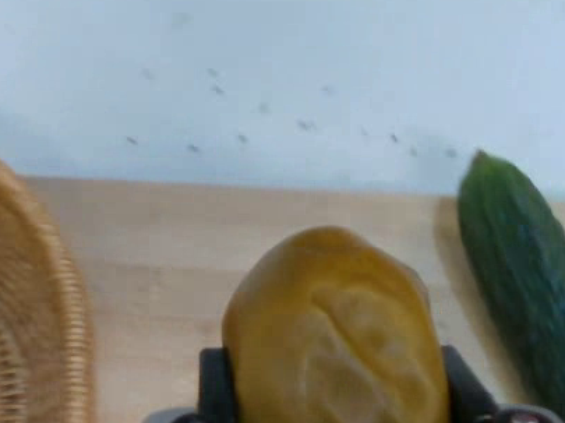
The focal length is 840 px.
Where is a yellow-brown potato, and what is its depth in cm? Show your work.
Location: (341, 373)
Endpoints: (237, 404), (442, 362)
Span in pixels = √((442 - 237)² + (404 - 362)²) = 209 px
Real span ≈ 3.9 cm
Depth = focal length × real span / span in pixels = 840 × 3.9 / 209 = 15.7 cm
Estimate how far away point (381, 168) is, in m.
0.42
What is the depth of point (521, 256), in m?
0.33
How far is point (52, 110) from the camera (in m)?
0.46
